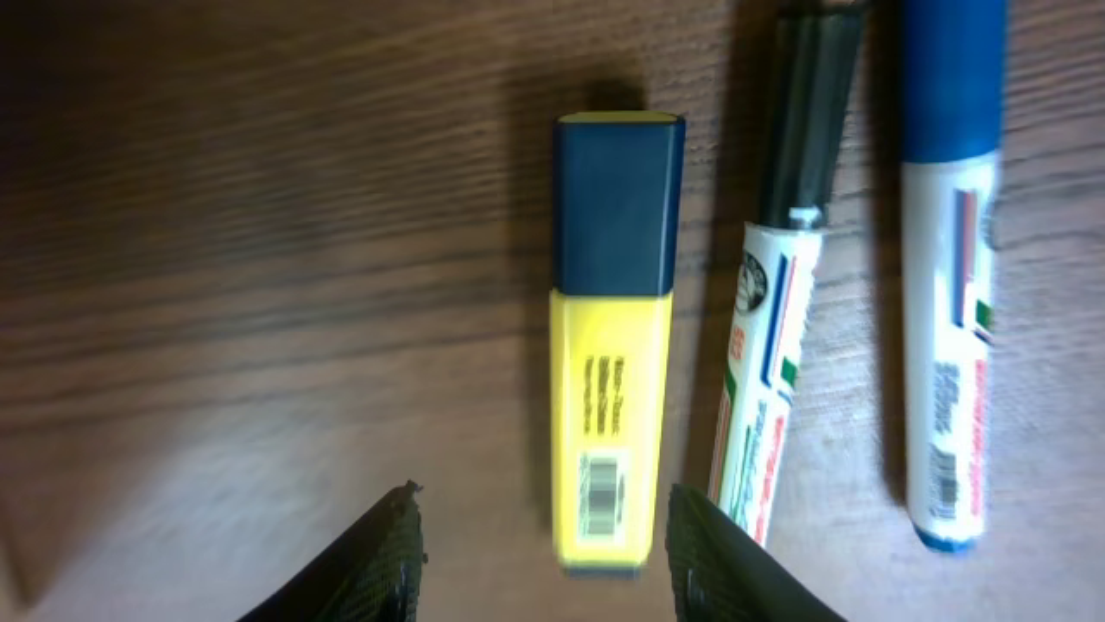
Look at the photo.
<question>the depth at the blue marker @ <953, 71>?</question>
<answer>Along the camera's viewing axis, the blue marker @ <953, 71> is 9.5 cm out.</answer>
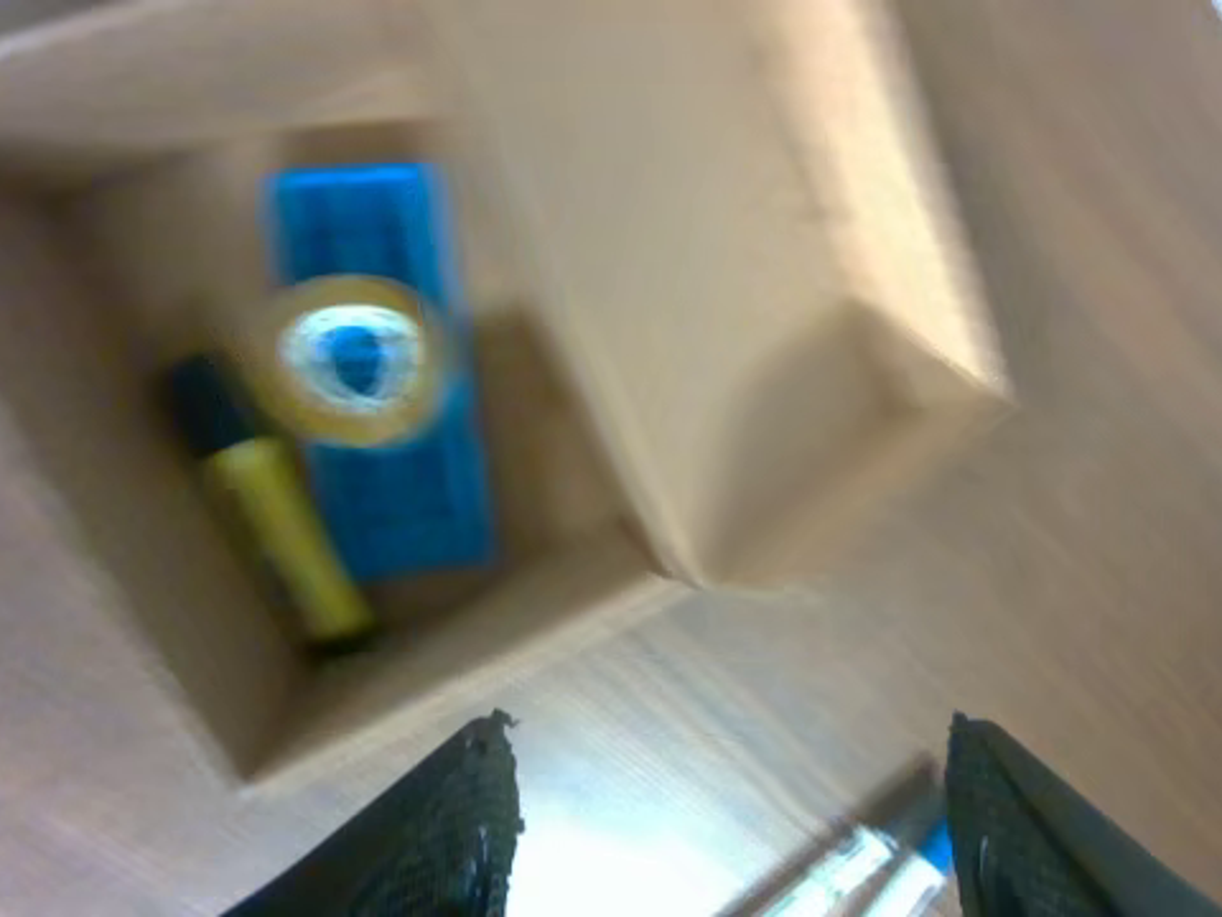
<question>the depth at the box?</question>
<answer>Along the camera's viewing axis, the box is 27.7 cm out.</answer>
